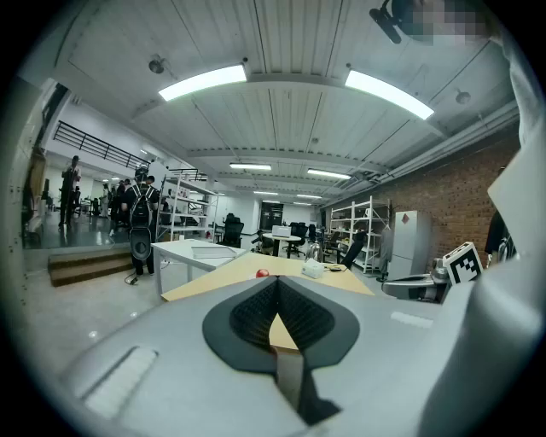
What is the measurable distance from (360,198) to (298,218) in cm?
277.5

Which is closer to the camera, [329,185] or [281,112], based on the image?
[281,112]

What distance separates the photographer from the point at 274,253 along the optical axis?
3090 millimetres

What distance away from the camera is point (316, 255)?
970mm

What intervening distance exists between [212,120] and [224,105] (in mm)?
530

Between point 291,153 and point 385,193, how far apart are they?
2.830 m

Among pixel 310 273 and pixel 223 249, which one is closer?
pixel 310 273

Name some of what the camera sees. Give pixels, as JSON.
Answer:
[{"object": "apple", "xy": [262, 274]}]

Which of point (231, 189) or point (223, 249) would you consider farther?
point (231, 189)

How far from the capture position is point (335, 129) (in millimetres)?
1967

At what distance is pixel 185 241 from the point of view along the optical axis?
128.4 cm

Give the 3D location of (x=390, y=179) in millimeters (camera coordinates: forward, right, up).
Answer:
(2595, 2945, 896)

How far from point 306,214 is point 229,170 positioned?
12.498 ft

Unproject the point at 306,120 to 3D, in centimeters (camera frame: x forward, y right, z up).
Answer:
(189.3, 53.7, 161.1)

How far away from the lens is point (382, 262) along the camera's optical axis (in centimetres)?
218.3

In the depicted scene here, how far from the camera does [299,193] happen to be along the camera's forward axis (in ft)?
17.877

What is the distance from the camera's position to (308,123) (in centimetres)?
195.2

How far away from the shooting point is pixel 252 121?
2040 millimetres
